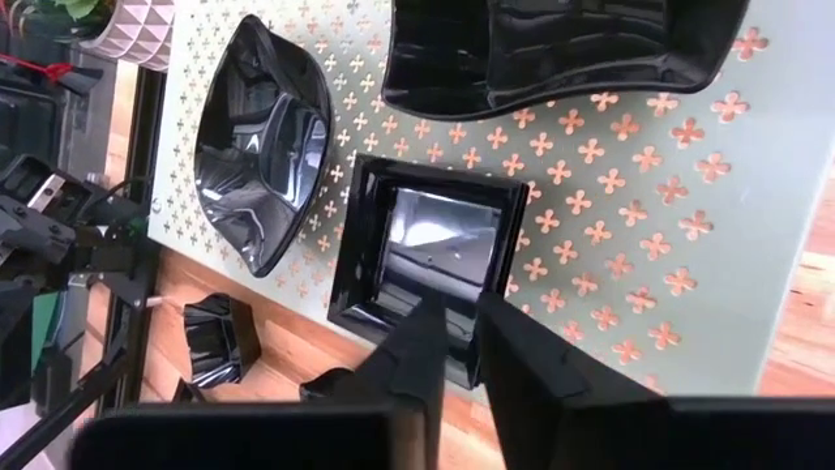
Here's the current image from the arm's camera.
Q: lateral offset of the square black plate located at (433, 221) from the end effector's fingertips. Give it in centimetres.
Left 0.7 centimetres.

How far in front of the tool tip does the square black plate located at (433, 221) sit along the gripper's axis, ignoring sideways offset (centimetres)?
About 3.8 centimetres.

